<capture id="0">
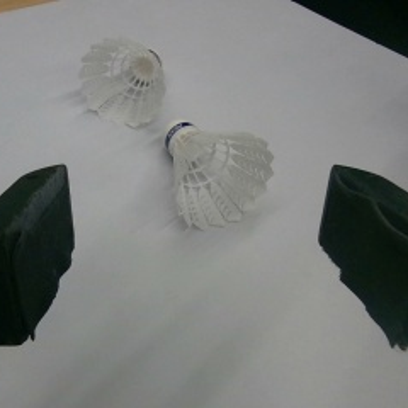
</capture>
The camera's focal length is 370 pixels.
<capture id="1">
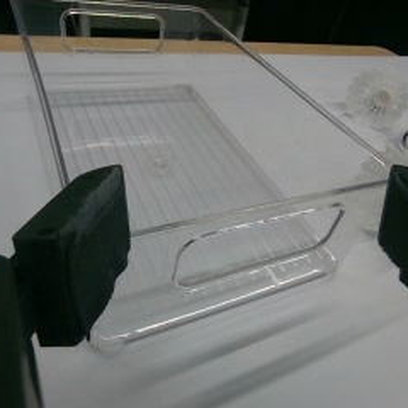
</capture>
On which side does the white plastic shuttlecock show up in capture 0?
Left
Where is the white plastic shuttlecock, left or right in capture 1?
Right
